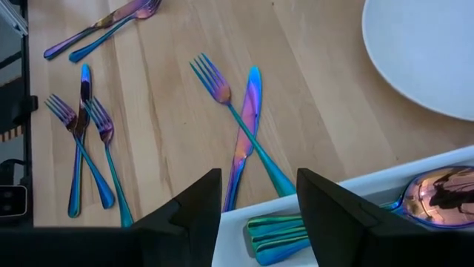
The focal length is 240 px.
Q1. What is the distance that the fingertips are from the fork @ <63, 111>? Use centimetres. Tell me briefly.
A1. The straight-line distance between the gripper tips and the fork @ <63, 111> is 39.1 cm.

Q2. How far must you still advance to be level with the knife @ <252, 99>? Use centimetres. Tell me briefly.
A2. Along the gripper's pointing direction, the knife @ <252, 99> lies ahead of the fingertips by 17.9 cm.

